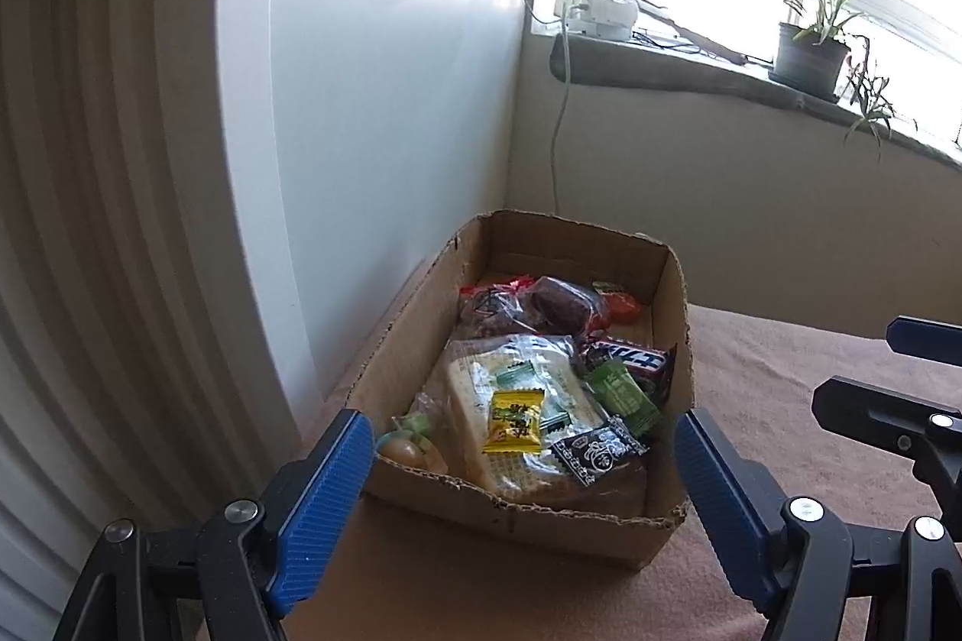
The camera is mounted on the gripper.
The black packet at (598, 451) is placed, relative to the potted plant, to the left in this shot.
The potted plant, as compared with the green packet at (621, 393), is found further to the right in the image.
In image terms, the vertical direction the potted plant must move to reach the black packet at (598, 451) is down.
